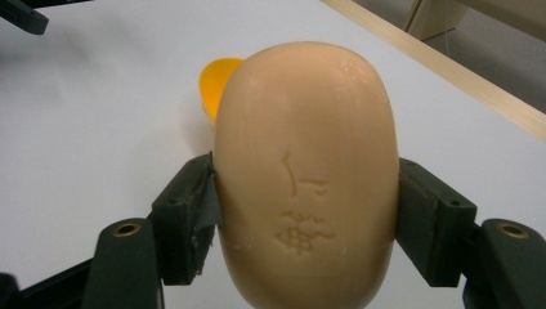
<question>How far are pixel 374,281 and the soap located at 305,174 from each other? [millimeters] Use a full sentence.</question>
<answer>Measured point to point, pixel 374,281 and the soap located at 305,174 are 40 millimetres apart.</answer>
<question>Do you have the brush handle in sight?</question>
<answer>Nope.</answer>
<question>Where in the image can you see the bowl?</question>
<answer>214,84</answer>
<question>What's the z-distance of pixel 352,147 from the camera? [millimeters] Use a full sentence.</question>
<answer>Looking through the camera, pixel 352,147 is about 75 millimetres away.</answer>
